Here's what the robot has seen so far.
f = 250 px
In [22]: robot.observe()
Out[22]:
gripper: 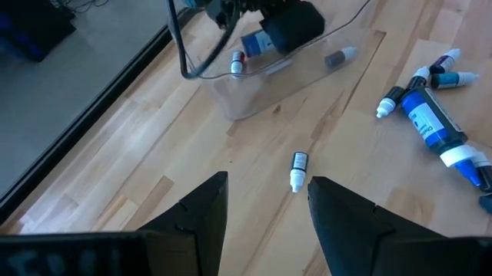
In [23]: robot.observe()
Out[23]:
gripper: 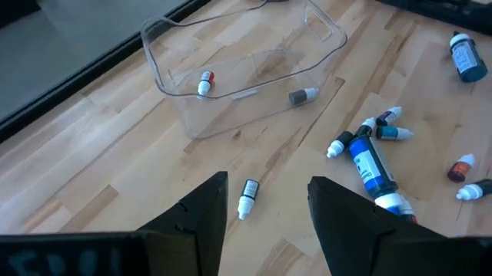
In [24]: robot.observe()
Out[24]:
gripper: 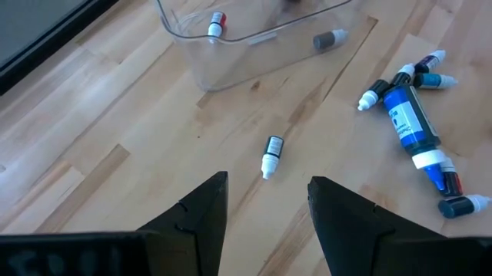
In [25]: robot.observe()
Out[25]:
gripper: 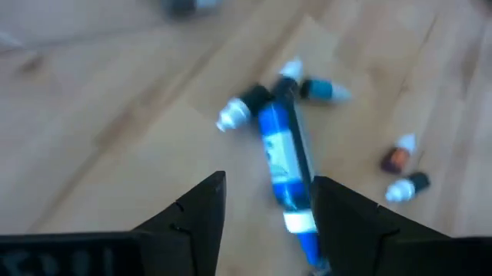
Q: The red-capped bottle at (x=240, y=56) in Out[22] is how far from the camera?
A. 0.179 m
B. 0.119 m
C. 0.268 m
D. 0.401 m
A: D
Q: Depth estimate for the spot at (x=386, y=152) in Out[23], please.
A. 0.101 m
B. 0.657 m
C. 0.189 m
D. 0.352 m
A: D
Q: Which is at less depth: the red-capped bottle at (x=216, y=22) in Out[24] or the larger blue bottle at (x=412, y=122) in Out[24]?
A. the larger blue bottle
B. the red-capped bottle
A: A
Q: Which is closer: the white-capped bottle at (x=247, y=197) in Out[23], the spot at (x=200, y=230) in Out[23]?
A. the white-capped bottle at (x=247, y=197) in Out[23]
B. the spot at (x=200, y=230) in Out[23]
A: B
